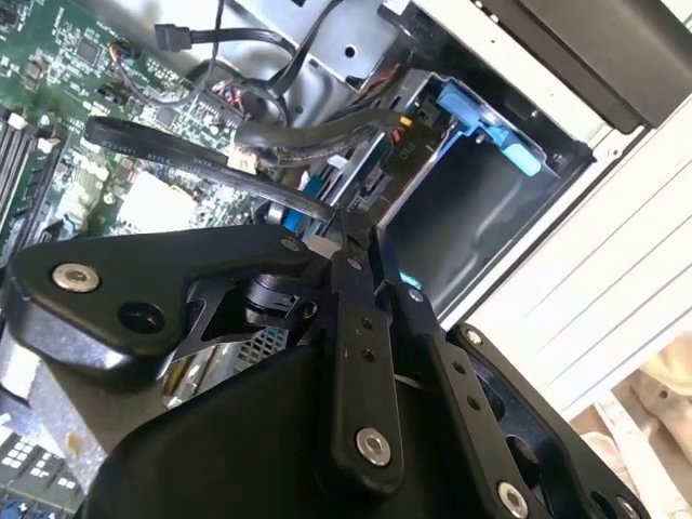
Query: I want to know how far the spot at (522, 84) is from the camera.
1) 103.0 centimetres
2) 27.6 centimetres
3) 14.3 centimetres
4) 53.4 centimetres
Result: 3)
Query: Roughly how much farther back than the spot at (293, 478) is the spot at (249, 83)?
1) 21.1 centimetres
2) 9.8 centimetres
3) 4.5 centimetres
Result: 1)
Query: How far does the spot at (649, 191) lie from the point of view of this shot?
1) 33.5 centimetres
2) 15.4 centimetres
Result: 1)
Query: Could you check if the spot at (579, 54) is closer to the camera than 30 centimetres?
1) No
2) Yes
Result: 2)
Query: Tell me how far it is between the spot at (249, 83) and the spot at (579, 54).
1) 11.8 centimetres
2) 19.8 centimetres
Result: 2)
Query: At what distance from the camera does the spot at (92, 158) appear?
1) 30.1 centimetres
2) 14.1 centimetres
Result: 1)
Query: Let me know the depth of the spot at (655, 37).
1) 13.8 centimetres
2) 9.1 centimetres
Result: 1)
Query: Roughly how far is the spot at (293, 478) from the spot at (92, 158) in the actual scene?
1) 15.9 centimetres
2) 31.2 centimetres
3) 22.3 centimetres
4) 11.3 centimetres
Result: 2)
